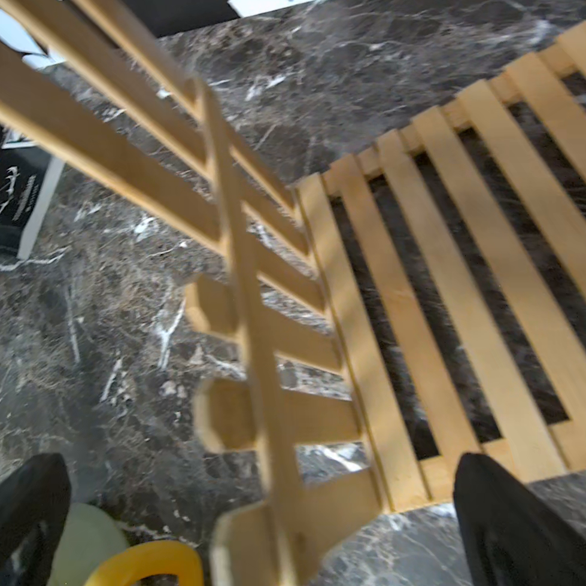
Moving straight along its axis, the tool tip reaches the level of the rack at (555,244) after 13.5cm.
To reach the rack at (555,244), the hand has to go right.
